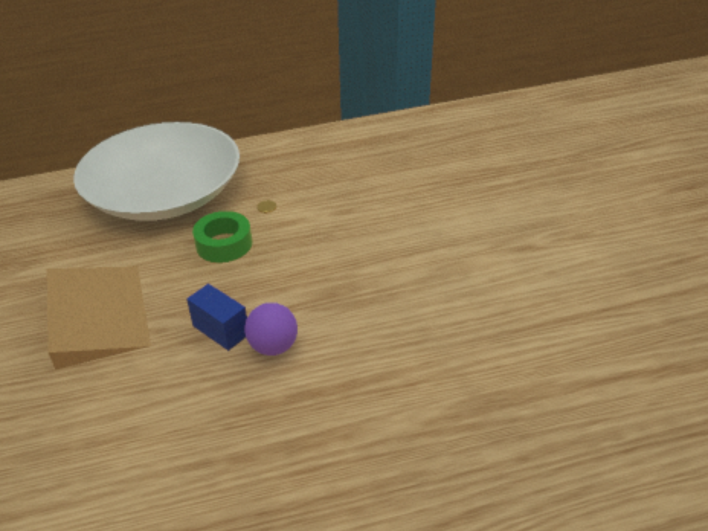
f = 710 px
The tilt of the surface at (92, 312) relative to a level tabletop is 15 degrees.
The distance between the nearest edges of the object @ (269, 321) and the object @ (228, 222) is 9.3 cm.
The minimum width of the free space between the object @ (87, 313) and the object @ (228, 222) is 5.4 cm.
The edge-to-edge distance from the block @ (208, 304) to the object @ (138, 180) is 10.6 cm.
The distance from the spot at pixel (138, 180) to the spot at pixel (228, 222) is 13.8 cm.
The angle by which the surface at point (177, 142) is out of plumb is 44 degrees.
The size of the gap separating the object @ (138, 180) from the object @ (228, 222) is 1.2 cm.
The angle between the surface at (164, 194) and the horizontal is 0 degrees.
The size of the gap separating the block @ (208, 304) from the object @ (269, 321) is 0.4 cm.
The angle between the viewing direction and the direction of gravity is 49 degrees.
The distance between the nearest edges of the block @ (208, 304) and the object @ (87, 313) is 3.5 cm.
